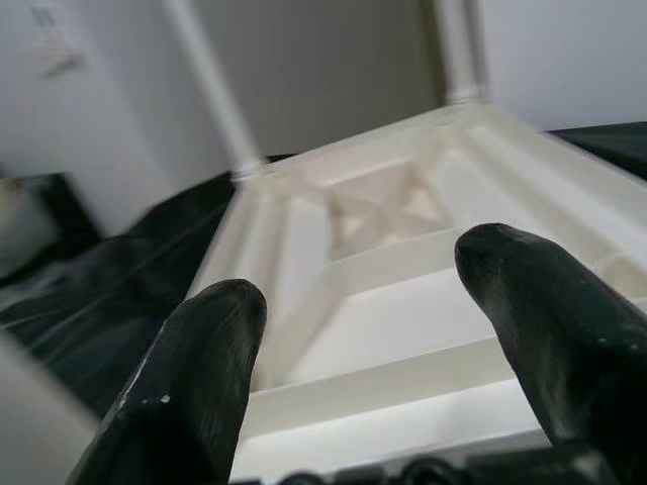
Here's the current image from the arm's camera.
### Length of the straight line joining the spot at (513, 302) and the spot at (247, 298) in cm? Roughly is fine.
5 cm

### What is the true 3D distance from the spot at (549, 365) to the spot at (552, 253) in cm? Roughly is fine.
2 cm

### is the spot at (406, 410) more distant from the lens than the spot at (485, 272)
yes

### Could you tell me how far apart the spot at (406, 410) and the spot at (487, 276) really are in cm? Roughly is fine.
13 cm

### Depth of the spot at (513, 302) from the viewer in cm? Roughly is fine.
8 cm

